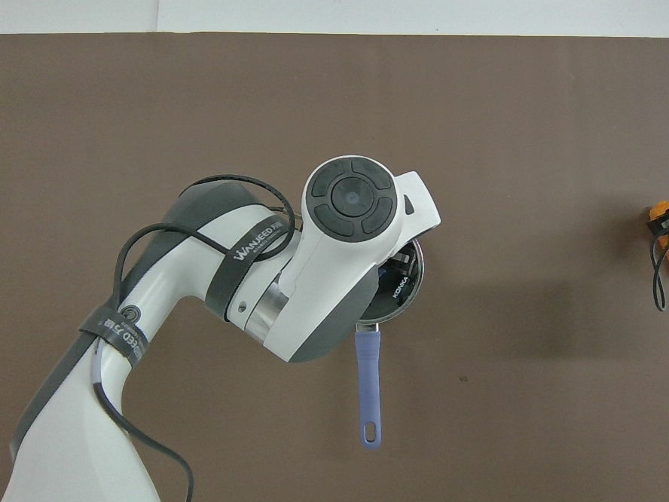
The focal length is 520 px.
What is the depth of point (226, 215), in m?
0.422
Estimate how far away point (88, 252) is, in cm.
85.9
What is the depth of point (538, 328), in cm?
86.3
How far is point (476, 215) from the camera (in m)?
0.887
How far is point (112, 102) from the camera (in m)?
0.903
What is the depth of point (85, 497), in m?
0.315
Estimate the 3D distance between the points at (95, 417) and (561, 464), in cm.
73.3
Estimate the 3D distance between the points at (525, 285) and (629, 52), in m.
0.465
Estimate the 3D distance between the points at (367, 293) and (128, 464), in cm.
20.8
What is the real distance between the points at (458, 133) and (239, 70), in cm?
40.7
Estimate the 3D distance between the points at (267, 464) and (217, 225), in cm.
55.7
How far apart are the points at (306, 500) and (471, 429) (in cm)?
28.7
